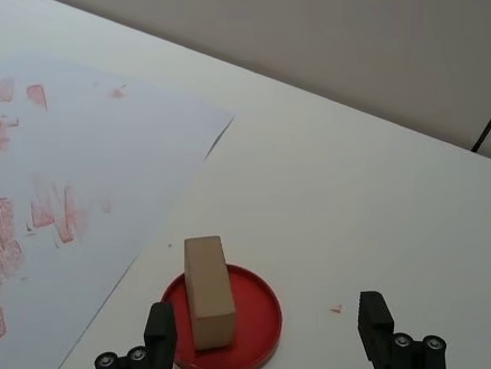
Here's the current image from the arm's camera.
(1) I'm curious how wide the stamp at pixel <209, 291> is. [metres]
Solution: 0.021 metres.
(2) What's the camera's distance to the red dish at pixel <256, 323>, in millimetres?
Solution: 236 millimetres.
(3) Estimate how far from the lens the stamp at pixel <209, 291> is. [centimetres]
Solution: 20.4 centimetres.
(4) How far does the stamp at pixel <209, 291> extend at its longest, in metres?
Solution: 0.055 metres.
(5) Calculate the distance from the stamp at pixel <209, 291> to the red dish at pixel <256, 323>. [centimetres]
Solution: 4.5 centimetres.
